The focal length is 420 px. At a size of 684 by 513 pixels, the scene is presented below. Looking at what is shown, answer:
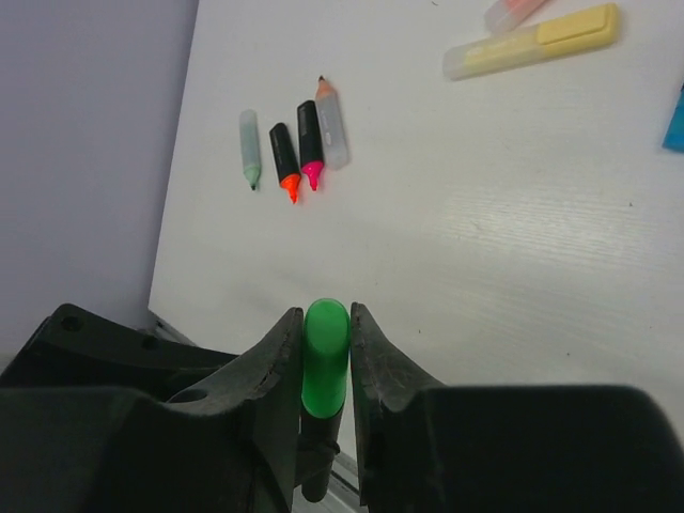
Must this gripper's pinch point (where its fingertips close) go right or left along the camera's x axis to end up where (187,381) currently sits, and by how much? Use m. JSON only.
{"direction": "left", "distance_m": 0.059}

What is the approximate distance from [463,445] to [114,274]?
0.73 meters

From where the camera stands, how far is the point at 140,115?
25.04 inches

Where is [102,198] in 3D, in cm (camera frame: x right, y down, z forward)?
(-35.9, -9.1, 62.1)

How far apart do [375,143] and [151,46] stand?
1.481 ft

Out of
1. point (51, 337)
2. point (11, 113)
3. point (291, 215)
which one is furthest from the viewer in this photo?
point (11, 113)

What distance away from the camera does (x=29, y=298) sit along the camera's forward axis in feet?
1.90

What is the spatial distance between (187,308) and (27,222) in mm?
240

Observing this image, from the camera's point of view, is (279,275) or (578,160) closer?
(578,160)

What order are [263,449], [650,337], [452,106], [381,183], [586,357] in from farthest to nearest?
[381,183]
[452,106]
[586,357]
[650,337]
[263,449]

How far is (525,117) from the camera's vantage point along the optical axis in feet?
0.98

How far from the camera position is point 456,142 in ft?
1.09

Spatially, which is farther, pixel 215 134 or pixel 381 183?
pixel 215 134

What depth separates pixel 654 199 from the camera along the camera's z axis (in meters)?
0.24

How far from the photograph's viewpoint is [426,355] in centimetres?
33.4

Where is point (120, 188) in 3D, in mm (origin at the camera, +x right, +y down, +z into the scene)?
(-340, -108, 637)

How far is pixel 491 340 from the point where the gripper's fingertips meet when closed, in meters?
0.19

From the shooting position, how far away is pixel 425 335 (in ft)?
1.10

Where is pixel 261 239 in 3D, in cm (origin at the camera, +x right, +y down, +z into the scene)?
(-9.6, -2.3, 48.9)

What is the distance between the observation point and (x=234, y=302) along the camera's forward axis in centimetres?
51.4

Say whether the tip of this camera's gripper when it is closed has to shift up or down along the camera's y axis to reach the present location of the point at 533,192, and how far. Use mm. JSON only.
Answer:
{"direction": "up", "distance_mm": 65}

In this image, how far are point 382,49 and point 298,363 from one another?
0.37m

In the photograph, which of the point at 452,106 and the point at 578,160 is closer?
the point at 578,160

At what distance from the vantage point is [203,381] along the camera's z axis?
0.277 ft

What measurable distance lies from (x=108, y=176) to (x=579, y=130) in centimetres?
61.3

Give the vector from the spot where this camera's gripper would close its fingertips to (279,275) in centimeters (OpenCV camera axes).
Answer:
(-6.5, -0.2, 31.2)

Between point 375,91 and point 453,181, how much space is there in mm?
128
